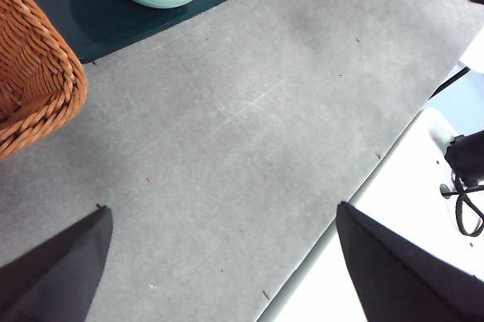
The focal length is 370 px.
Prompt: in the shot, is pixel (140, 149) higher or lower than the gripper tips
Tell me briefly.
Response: In the shot, pixel (140, 149) appears higher than the gripper tips.

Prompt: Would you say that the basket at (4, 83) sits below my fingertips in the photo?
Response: No.

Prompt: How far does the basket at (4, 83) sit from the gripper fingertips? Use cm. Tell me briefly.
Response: The gap from the gripper tips to the basket at (4, 83) is around 23.1 cm.

